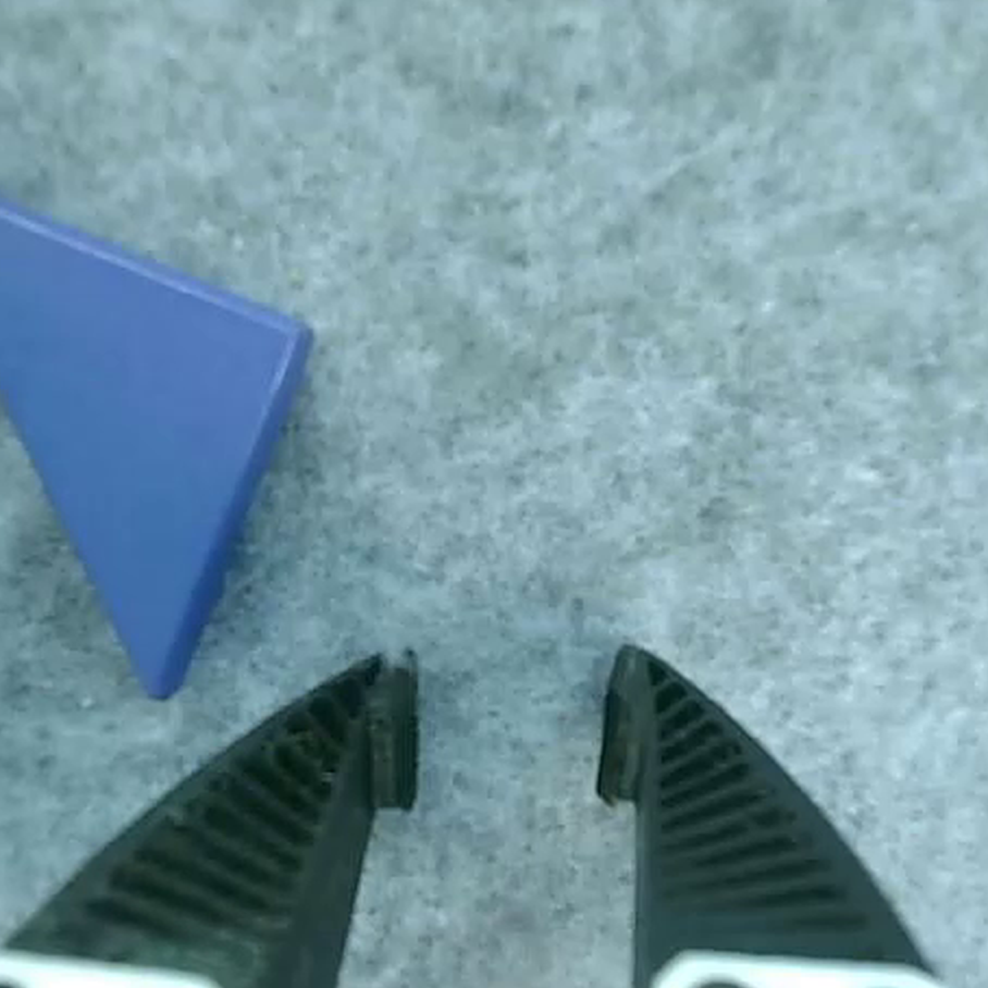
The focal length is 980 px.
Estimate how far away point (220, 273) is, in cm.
11.5
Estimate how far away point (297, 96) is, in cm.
11.3
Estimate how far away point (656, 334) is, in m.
0.115
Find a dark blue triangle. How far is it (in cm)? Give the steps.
Pixel: (144, 384)
Edges: (23, 438), (274, 314)
Apparent size = sqrt((274 - 23)^2 + (438 - 314)^2) = 280 px
Physical size ≈ 3.0 cm
Distance = focal length * physical size / apparent size = 980 * 3.0 / 280 = 10.5 cm
